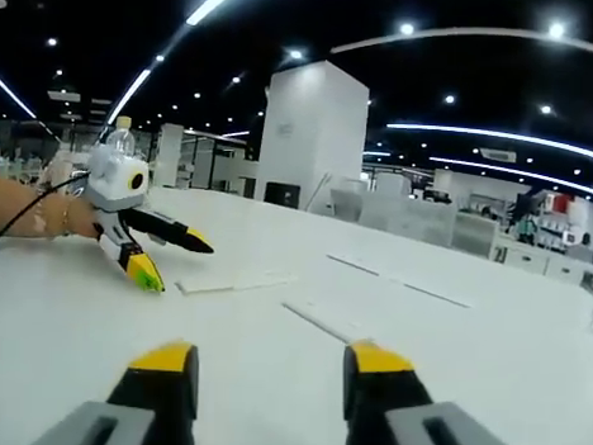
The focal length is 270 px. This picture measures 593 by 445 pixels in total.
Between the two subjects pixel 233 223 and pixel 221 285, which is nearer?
pixel 221 285

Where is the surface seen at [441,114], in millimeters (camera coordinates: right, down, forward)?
(2652, -1894, 4021)

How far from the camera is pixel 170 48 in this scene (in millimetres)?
2783

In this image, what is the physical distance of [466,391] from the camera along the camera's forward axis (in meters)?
0.154

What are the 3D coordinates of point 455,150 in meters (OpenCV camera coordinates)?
(3.674, -1.610, 5.186)

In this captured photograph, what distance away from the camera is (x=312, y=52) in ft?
9.718

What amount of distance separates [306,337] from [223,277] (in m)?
0.158

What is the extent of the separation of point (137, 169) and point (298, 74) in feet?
10.757

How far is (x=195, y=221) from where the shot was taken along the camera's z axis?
2.256ft

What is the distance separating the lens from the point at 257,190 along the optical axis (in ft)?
11.397

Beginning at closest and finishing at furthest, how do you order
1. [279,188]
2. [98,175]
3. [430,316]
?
[98,175] < [430,316] < [279,188]

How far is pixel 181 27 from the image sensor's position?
2.356 metres

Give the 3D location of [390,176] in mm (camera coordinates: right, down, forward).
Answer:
(914, -432, 2442)

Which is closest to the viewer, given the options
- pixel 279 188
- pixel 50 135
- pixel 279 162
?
pixel 279 188

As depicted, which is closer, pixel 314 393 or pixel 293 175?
pixel 314 393

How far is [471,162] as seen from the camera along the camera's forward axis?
510.0 centimetres

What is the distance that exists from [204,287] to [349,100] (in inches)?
134.20

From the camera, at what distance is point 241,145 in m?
4.930

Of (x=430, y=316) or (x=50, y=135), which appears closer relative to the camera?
(x=430, y=316)

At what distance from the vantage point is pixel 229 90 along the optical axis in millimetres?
4322

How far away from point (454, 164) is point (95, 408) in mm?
6628

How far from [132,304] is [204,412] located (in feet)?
0.476

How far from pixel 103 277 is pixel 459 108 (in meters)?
4.863
